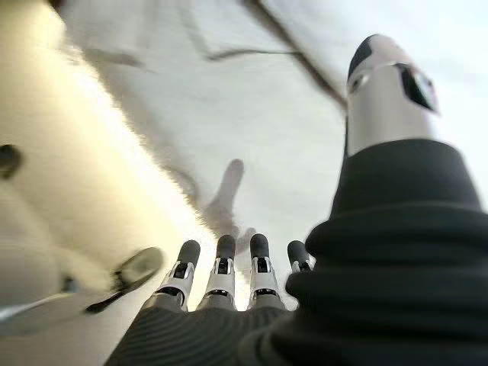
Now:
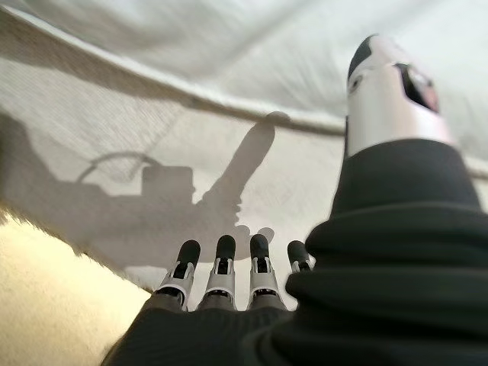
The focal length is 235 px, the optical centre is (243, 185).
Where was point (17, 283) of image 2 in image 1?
[112, 179]
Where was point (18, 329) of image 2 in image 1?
[100, 206]
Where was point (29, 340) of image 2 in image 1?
[103, 216]
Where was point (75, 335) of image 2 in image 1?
[131, 225]
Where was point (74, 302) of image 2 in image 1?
[139, 205]
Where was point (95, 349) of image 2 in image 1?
[139, 240]
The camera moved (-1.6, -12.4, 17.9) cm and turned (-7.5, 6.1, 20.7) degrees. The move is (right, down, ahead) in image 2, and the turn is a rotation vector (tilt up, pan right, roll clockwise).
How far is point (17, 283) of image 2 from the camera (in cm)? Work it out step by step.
In image 1: (112, 179)
Lens distortion: small
With the camera's turn undone = (112, 179) rotated by (7.5, -6.1, -20.7) degrees = (79, 202)
Parallax in y = 202 - 283 = -81 px
Pixels from centre = 202 - 185 = 17 px
Depth = (focal length · move down - pixels from centre · move ahead) / parallax = (235 · (-12.4) - 17 · 17.9) / (-81) = (-2914 - 304.3) / (-81) = -3218.3 / (-81) = 39.7 cm
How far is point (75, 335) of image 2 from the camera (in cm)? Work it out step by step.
In image 1: (131, 225)
Lens distortion: small
With the camera's turn undone = (131, 225) rotated by (7.5, -6.1, -20.7) degrees = (119, 238)
Parallax in y = 238 - 335 = -97 px
Pixels from centre = 238 - 185 = 53 px
Depth = (focal length · move down - pixels from centre · move ahead) / parallax = (235 · (-12.4) - 53 · 17.9) / (-97) = (-2914 - 948.7) / (-97) = -3862.7 / (-97) = 39.8 cm
